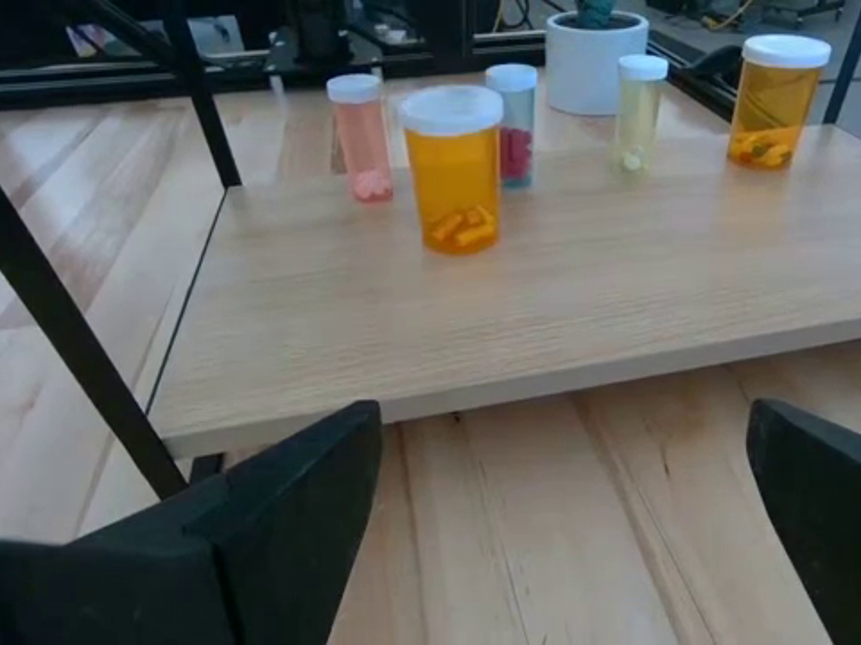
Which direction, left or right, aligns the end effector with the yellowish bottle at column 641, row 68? right
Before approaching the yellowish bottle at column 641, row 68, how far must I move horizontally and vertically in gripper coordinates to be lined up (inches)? right by 2.4 inches, up by 3.0 inches
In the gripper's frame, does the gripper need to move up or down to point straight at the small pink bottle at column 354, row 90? up
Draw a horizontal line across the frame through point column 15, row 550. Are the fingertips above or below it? above
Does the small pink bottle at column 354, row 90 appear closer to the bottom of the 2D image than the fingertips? no
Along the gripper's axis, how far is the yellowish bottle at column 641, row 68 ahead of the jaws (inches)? around 10.1 inches
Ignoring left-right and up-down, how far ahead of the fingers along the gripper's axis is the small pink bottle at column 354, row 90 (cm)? around 22.8 centimetres
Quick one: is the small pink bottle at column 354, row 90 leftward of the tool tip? yes
